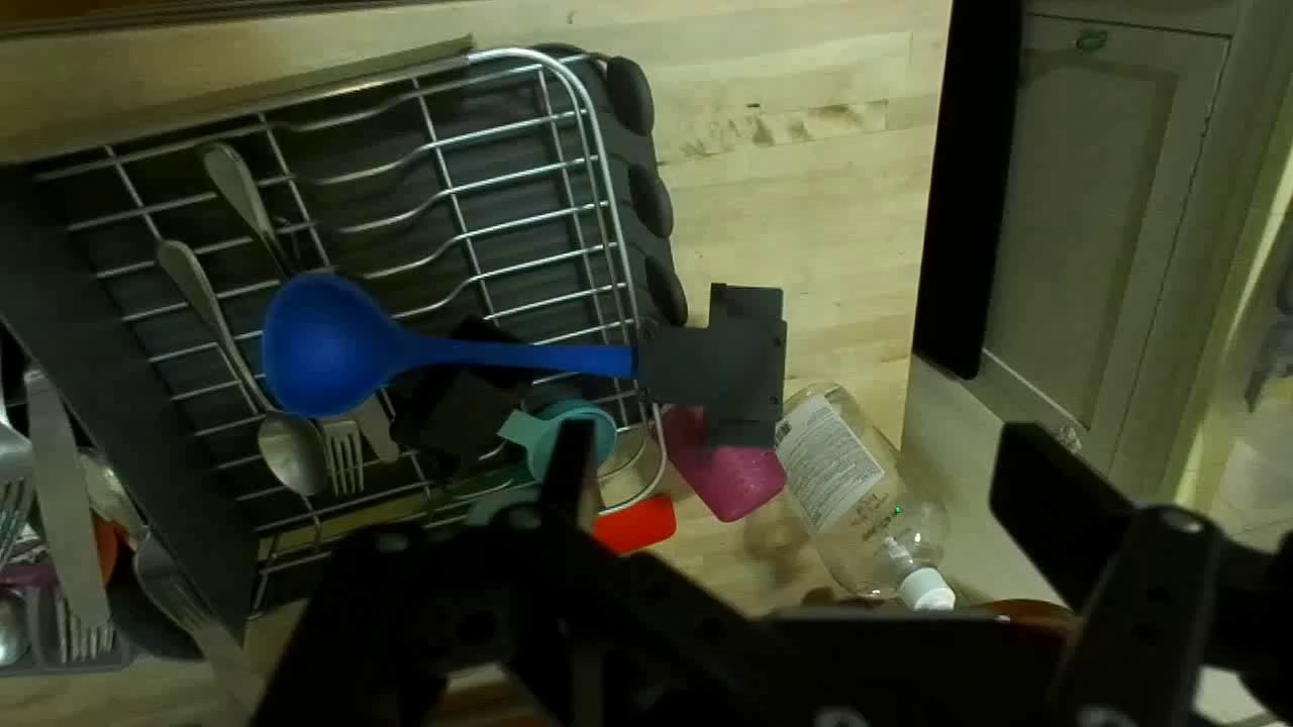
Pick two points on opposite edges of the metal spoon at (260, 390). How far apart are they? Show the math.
Physical size ≈ 18.8 cm
Endpoints: (181, 242), (316, 492)
Size in the image = √((316 - 181)² + (492 - 242)²) = 284 px
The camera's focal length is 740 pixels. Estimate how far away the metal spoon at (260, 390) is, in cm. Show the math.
Depth = focal length × physical size / size in the image = 740 × 18.8 / 284 = 49.0 cm
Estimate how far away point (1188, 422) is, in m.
0.842
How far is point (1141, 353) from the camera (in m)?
0.891
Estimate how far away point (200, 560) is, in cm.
44.8
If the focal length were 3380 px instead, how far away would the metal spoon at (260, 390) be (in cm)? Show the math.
Depth = focal length × physical size / size in the image = 3380 × 18.8 / 284 = 223.7 cm
